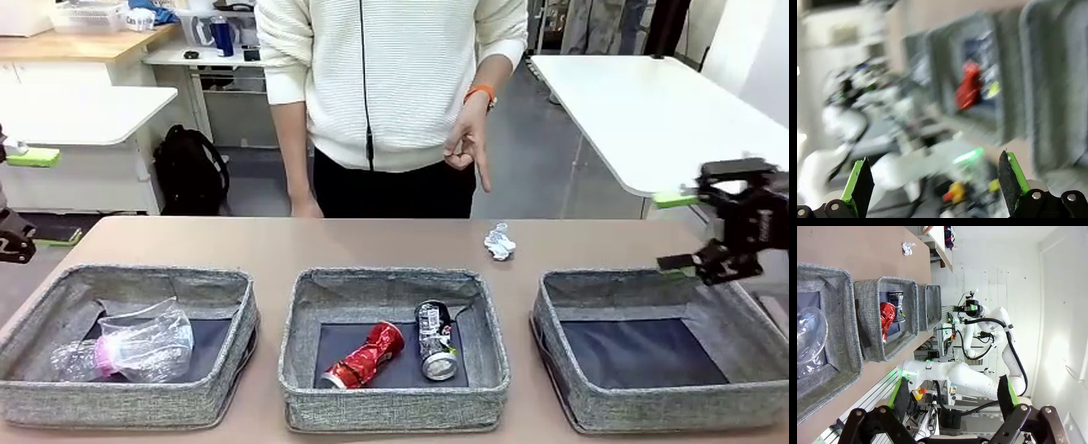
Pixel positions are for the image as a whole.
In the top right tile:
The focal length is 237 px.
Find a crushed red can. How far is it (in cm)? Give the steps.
Pixel: (969, 84)
Endpoints: (960, 85), (980, 87)
Size in pixels = sqrt((980 - 960)**2 + (87 - 85)**2) = 20 px
Real size ~ 4.6 cm
Depth = focal length * real size / size in pixels = 237 * 4.6 / 20 = 54.5 cm
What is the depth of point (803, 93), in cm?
466.0
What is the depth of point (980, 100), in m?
0.54
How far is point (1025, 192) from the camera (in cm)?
9.7
